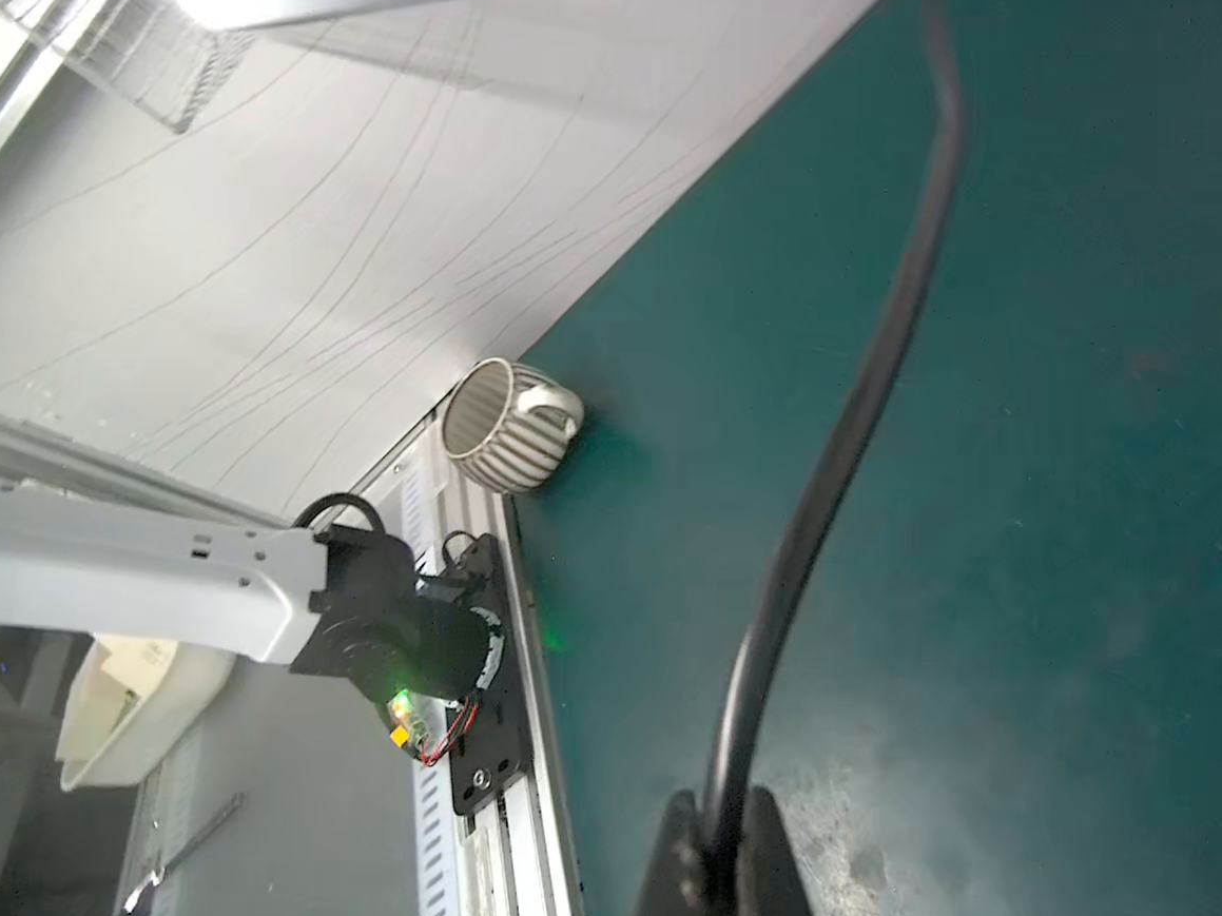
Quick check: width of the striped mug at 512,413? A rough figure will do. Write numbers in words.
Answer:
four inches
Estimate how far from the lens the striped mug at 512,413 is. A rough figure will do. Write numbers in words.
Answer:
twenty-two inches
